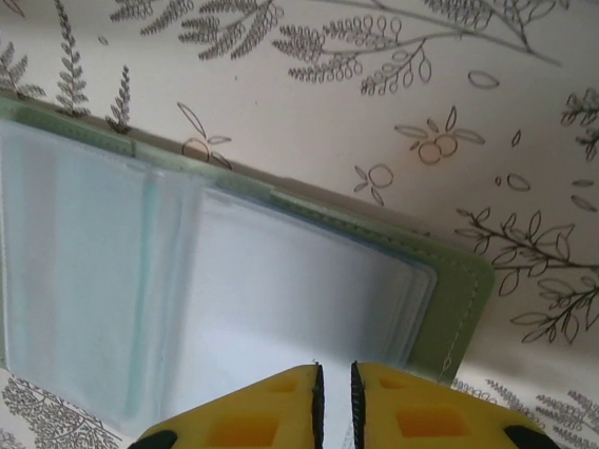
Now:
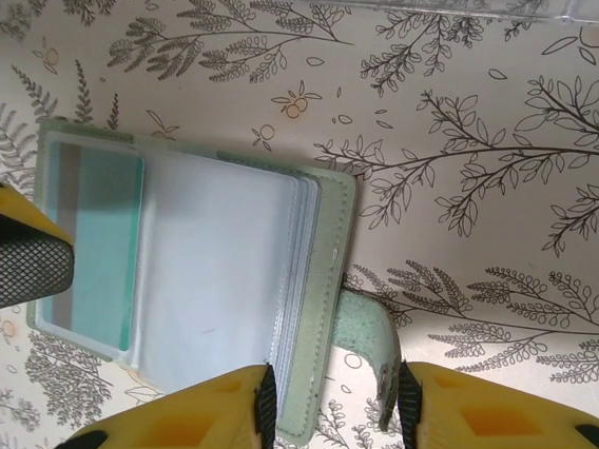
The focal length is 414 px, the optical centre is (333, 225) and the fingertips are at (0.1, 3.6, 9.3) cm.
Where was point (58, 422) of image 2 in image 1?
out of view
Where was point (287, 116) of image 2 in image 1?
[418, 159]
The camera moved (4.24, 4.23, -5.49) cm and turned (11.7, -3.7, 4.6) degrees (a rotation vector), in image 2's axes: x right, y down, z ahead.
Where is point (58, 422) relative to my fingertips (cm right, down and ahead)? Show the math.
In image 1: out of view, so can't triangulate
Depth ≈ 21.2 cm
Right of the camera ≈ -14.3 cm
Down from the camera ≈ 10.3 cm
Offset = (right, down, depth) - fingertips = (-14.3, 10.3, 21.2) - (0.1, 3.6, 9.3) = (-14.4, 6.7, 11.9) cm
Between the fingers? no
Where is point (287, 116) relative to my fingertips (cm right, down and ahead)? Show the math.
In image 1: (418, 159)
Lens distortion: small
Corrected for the turn = (418, 159) rotated by (-11.7, 3.7, -4.6) degrees = (443, 236)
Parallax in x = 443 - 287 = 156 px
Pixels from centre = 443 - 333 = 110 px
Depth = (focal length · move right - pixels from centre · move ahead) / parallax = (414 · 4.24 - 110 · (-5.49)) / 156 = (1755.36 - (-603.9)) / 156 = 2359.26 / 156 = 15.1 cm
Right of the camera = (x - centre x) · depth / focal length = (287 - 333) · 15.1 / 414 = -1.7 cm
Down from the camera = (y - centre y) · depth / focal length = (116 - 225) · 15.1 / 414 = -4.0 cm
Offset = (right, down, depth) - fingertips = (-1.7, -4.0, 15.1) - (0.1, 3.6, 9.3) = (-1.8, -7.6, 5.8) cm
Between the fingers? no
